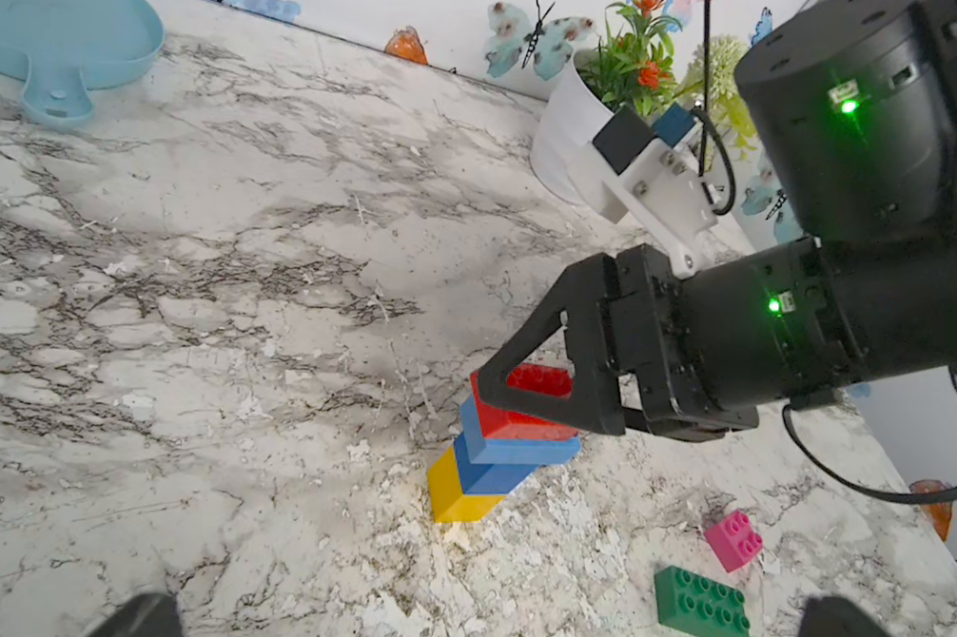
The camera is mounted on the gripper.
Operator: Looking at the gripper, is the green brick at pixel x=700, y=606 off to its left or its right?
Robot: right
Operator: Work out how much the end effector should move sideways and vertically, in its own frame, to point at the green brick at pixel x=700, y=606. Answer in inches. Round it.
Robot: right 6, then down 12
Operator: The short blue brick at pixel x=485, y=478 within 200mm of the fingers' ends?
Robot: No
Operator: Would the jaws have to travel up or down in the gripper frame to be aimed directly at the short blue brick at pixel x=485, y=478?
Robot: down
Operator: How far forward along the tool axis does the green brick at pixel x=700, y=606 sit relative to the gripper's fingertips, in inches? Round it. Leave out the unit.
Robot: 9
